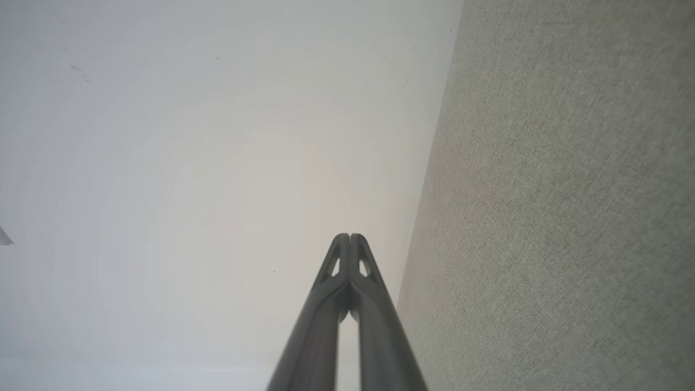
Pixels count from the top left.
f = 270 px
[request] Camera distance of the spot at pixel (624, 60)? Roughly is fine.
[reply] Roughly 4 inches.
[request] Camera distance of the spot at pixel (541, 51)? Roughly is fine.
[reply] Roughly 6 inches.
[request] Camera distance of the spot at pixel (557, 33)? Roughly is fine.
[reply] Roughly 6 inches.
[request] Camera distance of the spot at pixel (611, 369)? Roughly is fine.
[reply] Roughly 5 inches.
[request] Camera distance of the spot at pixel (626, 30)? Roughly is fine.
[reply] Roughly 4 inches.
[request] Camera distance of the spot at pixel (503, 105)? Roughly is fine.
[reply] Roughly 8 inches.
